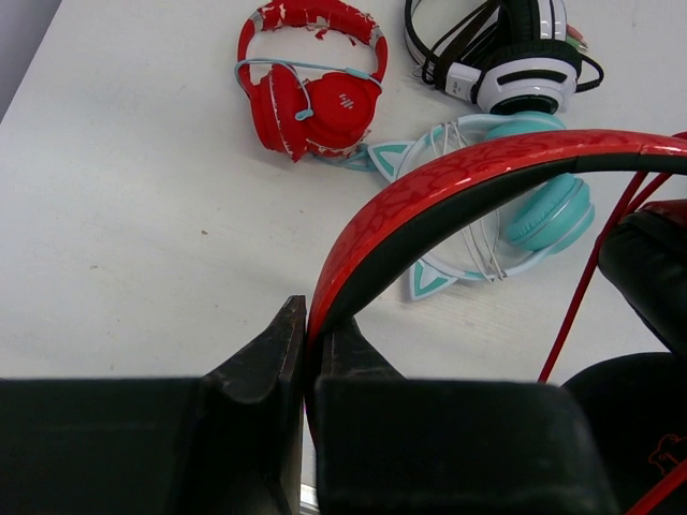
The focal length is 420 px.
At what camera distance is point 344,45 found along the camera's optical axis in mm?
489

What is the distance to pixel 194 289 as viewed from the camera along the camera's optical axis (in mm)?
444

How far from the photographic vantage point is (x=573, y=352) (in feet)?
1.505

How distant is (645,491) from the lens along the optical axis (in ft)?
0.455

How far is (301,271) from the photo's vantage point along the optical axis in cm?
45.3

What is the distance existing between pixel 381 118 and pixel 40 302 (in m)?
0.416

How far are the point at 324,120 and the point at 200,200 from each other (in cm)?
16.0

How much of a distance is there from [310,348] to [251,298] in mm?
343

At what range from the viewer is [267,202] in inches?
18.14

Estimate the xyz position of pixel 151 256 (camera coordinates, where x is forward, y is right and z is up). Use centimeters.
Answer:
(44.5, -19.5, 0.5)

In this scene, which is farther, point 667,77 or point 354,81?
point 667,77

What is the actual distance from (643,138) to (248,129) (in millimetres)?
430

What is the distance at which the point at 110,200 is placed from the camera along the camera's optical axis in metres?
0.451

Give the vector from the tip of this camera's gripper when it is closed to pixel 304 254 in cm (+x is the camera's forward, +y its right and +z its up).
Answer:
(30.6, -2.8, 2.4)

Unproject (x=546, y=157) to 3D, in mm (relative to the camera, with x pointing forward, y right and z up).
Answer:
(92, 46, 23)

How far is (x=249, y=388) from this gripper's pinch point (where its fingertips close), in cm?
7.9

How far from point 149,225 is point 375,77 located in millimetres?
286

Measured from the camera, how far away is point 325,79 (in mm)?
417

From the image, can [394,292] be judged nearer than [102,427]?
No

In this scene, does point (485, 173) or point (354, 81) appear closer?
point (485, 173)

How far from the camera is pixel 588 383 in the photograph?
16.7 cm

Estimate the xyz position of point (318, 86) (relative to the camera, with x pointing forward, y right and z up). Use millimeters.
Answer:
(412, -17, 172)

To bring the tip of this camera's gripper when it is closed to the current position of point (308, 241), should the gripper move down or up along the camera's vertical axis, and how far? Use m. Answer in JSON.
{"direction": "up", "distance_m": 0.038}

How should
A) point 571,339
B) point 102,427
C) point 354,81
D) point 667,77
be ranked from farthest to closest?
point 667,77 > point 571,339 > point 354,81 > point 102,427

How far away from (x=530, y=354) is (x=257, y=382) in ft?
1.472

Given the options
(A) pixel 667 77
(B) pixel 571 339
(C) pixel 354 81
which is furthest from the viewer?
(A) pixel 667 77

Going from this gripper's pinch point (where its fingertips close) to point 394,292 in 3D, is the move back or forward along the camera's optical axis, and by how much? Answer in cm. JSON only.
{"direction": "forward", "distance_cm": 30.6}
